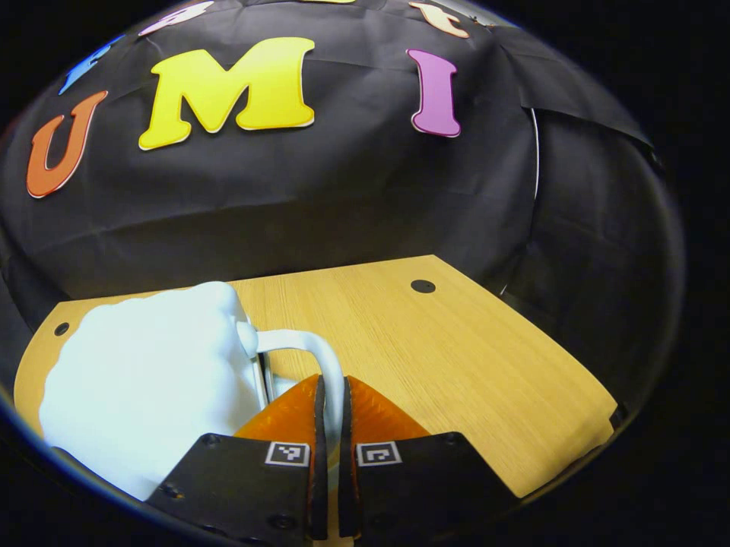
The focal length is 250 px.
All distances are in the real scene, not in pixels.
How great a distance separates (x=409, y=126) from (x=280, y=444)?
592 millimetres

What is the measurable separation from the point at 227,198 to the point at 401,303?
38.8 centimetres

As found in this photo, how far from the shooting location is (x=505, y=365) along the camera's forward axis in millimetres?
299

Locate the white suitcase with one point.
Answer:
[148,387]

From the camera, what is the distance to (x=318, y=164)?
0.41 metres

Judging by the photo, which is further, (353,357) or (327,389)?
(353,357)

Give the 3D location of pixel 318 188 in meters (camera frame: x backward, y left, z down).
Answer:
(-0.431, 0.086, -0.186)

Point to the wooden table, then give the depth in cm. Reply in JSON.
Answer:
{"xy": [459, 358], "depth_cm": 31.8}

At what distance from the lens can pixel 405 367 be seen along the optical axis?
30.1 cm

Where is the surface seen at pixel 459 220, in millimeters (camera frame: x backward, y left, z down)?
(-606, -260, -161)

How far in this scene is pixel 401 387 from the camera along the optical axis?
27.0 cm

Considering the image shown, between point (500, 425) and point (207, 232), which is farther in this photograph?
point (207, 232)

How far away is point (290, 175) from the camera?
1.303ft

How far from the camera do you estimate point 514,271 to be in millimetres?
758

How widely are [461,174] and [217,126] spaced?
0.57 m

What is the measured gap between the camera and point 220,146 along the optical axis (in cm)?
31.4

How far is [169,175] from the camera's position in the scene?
290 mm

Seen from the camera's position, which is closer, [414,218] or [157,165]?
[157,165]

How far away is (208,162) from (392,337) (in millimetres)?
463
